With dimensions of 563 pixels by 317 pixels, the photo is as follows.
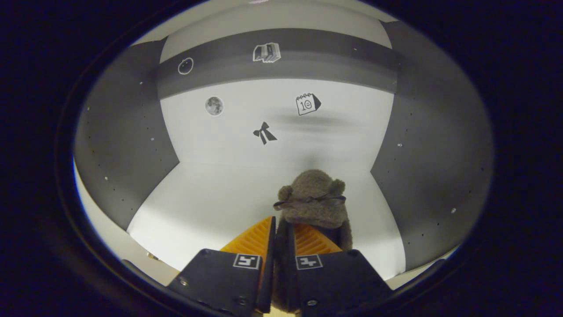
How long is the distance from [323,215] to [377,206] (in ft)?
0.565

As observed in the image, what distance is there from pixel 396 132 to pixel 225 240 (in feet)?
1.134

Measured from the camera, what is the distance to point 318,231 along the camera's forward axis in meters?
0.110

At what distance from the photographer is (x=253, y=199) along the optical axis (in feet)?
0.772

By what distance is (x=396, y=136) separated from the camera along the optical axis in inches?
7.39

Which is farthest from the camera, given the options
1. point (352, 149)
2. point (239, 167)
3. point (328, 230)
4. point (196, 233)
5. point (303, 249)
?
point (239, 167)

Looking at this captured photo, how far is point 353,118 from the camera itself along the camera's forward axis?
8.69 inches

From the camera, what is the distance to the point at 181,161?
311 millimetres

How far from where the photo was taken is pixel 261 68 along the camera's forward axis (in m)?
0.182

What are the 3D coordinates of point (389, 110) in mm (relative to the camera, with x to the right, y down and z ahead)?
(207, -112, 193)

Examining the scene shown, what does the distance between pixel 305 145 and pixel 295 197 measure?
14.8 cm

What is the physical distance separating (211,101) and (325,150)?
0.245 m

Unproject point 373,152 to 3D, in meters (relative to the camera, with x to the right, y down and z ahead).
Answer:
(0.198, -0.022, 0.257)

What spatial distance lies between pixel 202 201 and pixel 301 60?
1.072 ft

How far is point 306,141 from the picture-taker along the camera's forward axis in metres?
0.259

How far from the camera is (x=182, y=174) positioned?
0.925 ft

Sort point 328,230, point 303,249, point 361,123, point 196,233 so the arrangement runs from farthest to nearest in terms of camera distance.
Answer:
point 361,123
point 196,233
point 328,230
point 303,249

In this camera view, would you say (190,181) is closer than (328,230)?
No

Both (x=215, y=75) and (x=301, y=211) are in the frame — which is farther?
(x=215, y=75)

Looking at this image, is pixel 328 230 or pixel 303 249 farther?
pixel 328 230

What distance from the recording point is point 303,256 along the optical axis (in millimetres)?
66

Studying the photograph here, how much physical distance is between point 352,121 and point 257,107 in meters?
0.173

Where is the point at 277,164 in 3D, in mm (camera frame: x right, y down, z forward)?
(-9, 7, 295)
